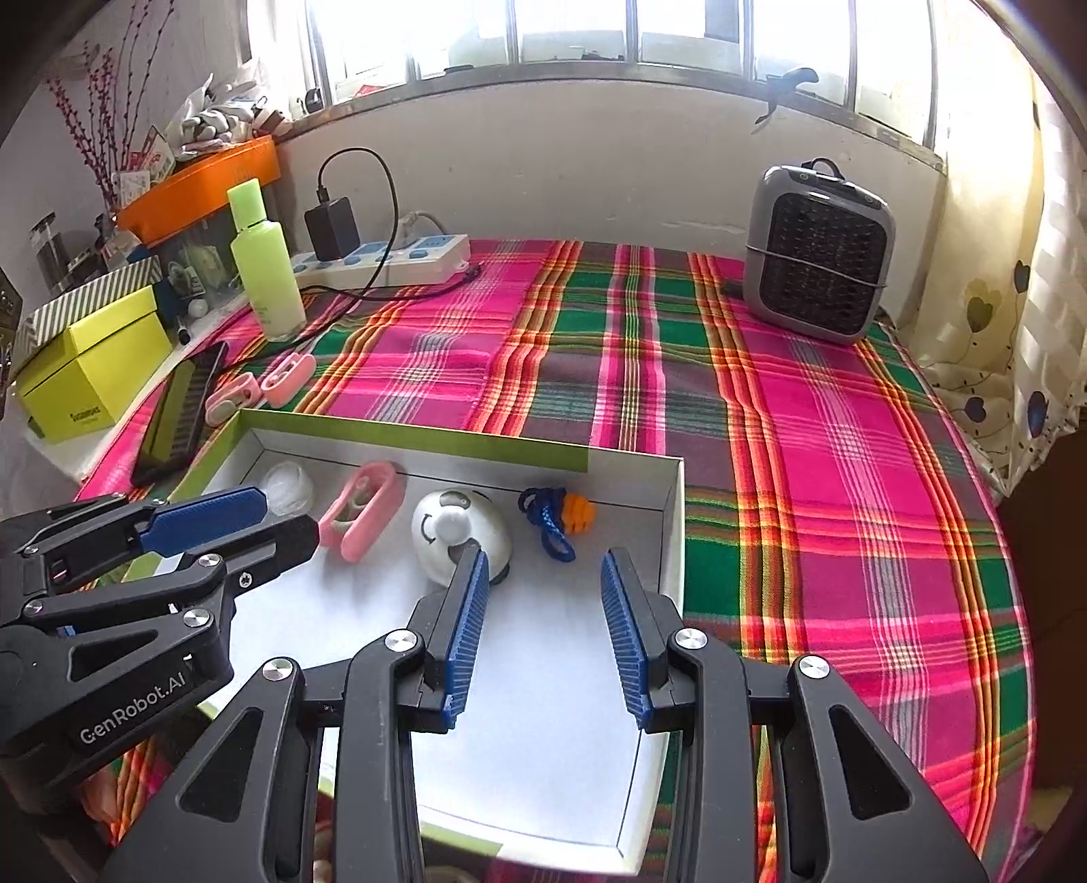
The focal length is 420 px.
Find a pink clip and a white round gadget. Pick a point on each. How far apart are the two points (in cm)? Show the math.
Pink clip: pixel (371, 498), depth ~ 17.8 cm
White round gadget: pixel (447, 519), depth ~ 15.5 cm
Gap across the image ~ 4.1 cm
Depth gap = 17.8 - 15.5 = 2.3 cm
Straight-line distance = sqrt(gap across the image**2 + depth gap**2) = sqrt(4.1**2 + 2.3**2) = 4.7 cm
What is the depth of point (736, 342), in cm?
27.2
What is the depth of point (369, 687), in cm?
6.3
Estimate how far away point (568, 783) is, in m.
0.109
